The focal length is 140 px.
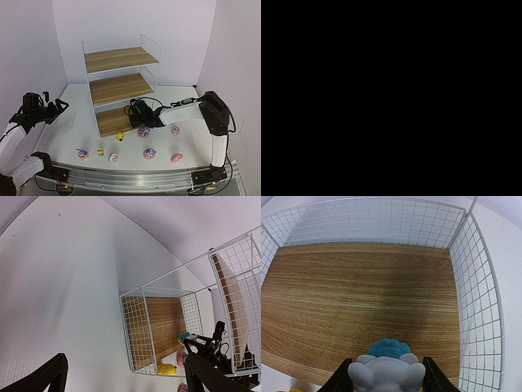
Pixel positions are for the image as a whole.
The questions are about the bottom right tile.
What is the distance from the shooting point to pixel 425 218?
5.76 inches

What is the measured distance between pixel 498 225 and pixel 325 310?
0.402m

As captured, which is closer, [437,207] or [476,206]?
[437,207]

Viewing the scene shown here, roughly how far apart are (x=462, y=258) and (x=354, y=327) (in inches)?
5.89

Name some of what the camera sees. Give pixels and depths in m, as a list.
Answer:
- teal cap (389, 348): 0.096 m

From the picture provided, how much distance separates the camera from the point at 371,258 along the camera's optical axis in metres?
0.177

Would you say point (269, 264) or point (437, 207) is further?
point (269, 264)

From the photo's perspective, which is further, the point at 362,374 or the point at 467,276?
the point at 467,276

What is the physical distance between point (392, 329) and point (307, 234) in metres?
0.180

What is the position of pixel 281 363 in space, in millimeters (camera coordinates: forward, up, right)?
(124, -86, -133)

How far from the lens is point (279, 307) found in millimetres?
150

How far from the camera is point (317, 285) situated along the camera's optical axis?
0.532 feet

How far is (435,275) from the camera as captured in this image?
16.9 cm

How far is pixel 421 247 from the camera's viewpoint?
0.607ft

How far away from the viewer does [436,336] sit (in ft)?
0.464

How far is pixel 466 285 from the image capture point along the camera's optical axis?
14.2cm

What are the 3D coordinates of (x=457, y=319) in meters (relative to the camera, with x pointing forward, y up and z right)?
(0.150, -0.030, 0.081)

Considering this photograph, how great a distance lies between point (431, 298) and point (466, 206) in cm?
27.7
